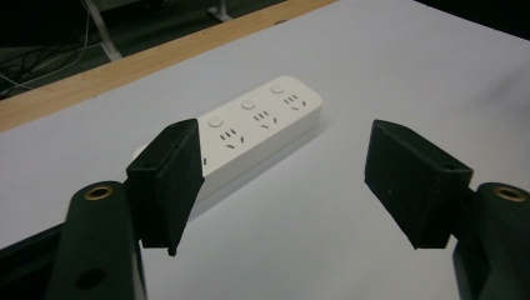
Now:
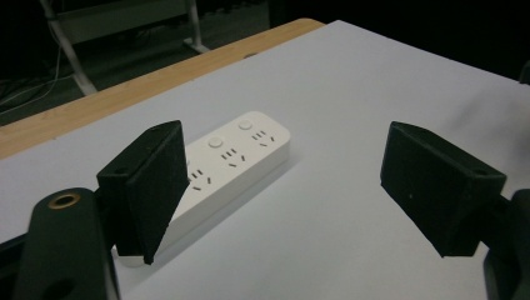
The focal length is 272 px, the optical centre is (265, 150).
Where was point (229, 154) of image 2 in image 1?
[261, 116]
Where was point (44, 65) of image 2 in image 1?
[74, 32]
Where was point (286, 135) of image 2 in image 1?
[318, 100]
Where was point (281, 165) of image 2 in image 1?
[311, 130]
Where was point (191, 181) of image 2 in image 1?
[225, 141]
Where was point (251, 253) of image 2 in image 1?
[281, 209]
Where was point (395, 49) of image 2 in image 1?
[435, 18]
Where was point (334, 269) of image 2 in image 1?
[360, 229]
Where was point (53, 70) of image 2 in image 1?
[82, 38]
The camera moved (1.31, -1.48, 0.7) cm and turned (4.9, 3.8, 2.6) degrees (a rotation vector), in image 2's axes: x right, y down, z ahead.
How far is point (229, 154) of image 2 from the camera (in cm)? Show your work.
In image 1: (261, 116)
Lens distortion: small
With the camera's turn undone = (261, 116) rotated by (-4.9, -3.8, -2.6) degrees = (242, 140)
Parallax in y = 140 - 154 = -14 px
Pixels from centre = 140 - 150 = -10 px
Depth = (focal length * move down - pixels from centre * move ahead) / parallax = (272 * (-1.48) - (-10) * 0.7) / (-14) = (-402.56 - (-7)) / (-14) = -395.56 / (-14) = 28.3 cm
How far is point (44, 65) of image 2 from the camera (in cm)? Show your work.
In image 1: (74, 32)
Lens distortion: small
With the camera's turn undone = (74, 32) rotated by (-4.9, -3.8, -2.6) degrees = (48, 63)
Parallax in x = 48 - 44 = 4 px, too small to triangulate
Depth by eye: about 136.9 cm
